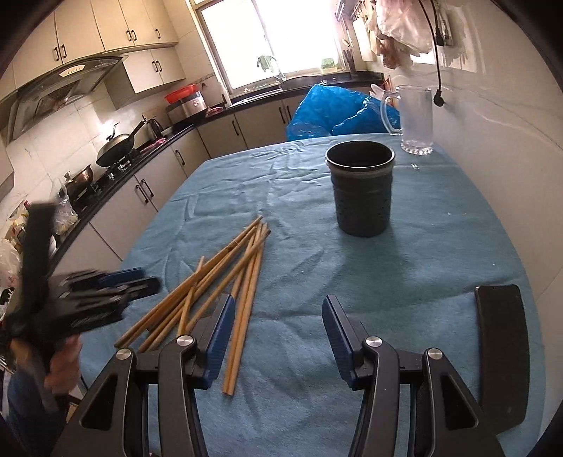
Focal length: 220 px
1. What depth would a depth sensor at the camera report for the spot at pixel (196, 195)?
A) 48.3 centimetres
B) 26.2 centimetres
A
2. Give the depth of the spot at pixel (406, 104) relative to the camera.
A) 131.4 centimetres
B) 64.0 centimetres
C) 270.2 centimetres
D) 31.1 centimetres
D
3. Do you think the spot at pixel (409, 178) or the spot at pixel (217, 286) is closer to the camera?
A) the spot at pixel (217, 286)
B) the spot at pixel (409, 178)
A
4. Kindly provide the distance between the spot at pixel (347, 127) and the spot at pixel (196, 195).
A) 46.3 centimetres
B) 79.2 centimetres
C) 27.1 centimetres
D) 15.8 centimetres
A
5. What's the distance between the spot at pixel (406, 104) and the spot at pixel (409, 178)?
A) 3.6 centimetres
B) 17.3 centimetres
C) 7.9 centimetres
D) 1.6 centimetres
B
